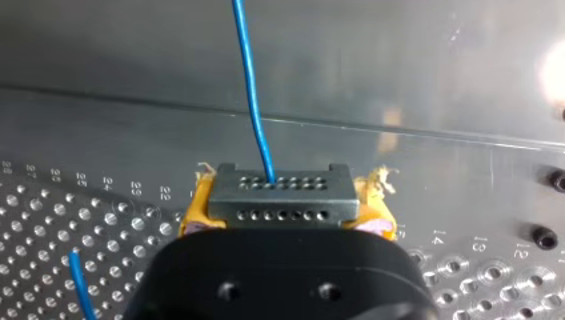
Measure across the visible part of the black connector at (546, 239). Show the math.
Physical size: about 1.2 cm
Edges: (535, 228), (553, 247)
Apparent size = sqrt((553 - 535)^2 + (247 - 228)^2) = 26 px
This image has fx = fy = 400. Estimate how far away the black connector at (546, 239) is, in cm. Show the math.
Depth = focal length * physical size / apparent size = 400 * 1.2 / 26 = 18.5 cm
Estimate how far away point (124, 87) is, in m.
0.232
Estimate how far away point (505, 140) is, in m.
0.188
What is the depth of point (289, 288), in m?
0.072
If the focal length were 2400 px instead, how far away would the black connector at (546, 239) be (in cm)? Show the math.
Depth = focal length * physical size / apparent size = 2400 * 1.2 / 26 = 110.8 cm
